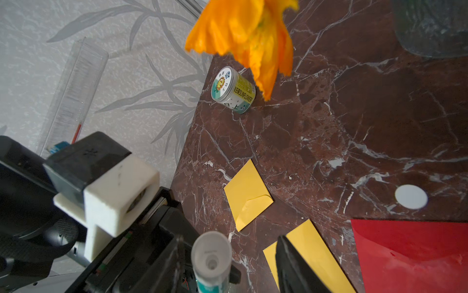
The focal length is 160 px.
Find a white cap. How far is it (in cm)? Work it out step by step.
Pixel: (411, 196)
Opposite edges: (406, 207), (416, 186)
Size in the image = √((416 − 406)² + (207 − 186)²) = 23 px
Real size ≈ 2.4 cm
Depth = focal length × real size ÷ size in the image = 160 × 2.4 ÷ 23 = 16.7 cm
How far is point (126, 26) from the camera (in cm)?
54.3
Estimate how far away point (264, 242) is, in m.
0.312
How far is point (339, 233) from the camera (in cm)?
23.2
